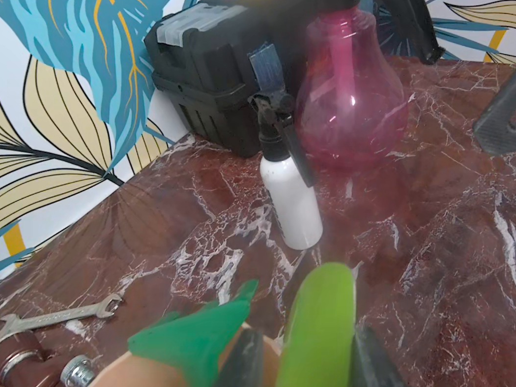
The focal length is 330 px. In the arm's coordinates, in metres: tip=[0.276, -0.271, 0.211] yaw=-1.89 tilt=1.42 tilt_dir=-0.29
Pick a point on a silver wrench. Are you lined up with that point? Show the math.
Silver wrench: at (104, 310)
Where the gripper would land if lowered straight down: (307, 345)
Gap right in the picture: about -0.255 m
Gap up in the picture: about 0.146 m
Picture right, in the arm's axes = (cos(yaw), sin(yaw)) = (cos(-1.89), sin(-1.89)) = (-0.314, -0.949)
Picture up, in the arm's axes = (-sin(yaw), cos(yaw)) = (0.949, -0.314)
Move = gap right * picture right + gap up * picture up = -0.255 * (-0.314, -0.949) + 0.146 * (0.949, -0.314) = (0.219, 0.196) m
Target = tip + move = (0.276, -0.271) + (0.219, 0.196) = (0.495, -0.075) m
Length of the move = sqrt(0.219^2 + 0.196^2) = 0.294 m
Lined up (within 0.02 m)? 0.294 >= 0.02, so no
